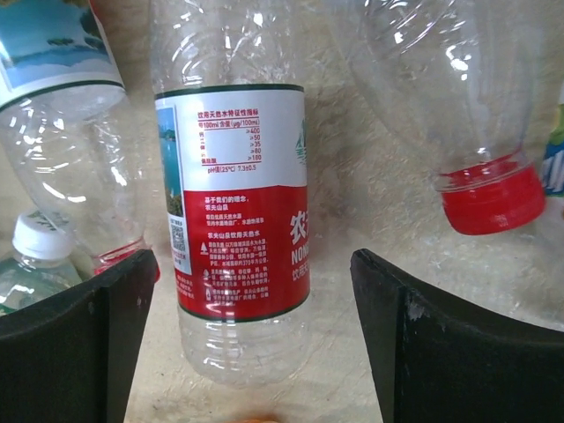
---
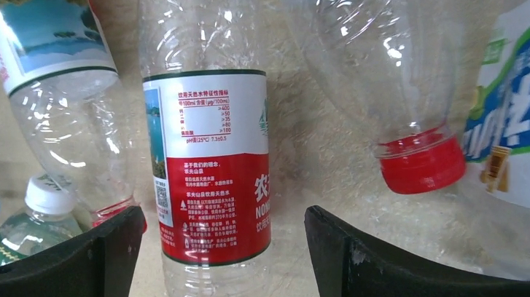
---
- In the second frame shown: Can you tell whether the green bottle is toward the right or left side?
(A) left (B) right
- A
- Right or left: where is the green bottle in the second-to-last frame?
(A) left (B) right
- A
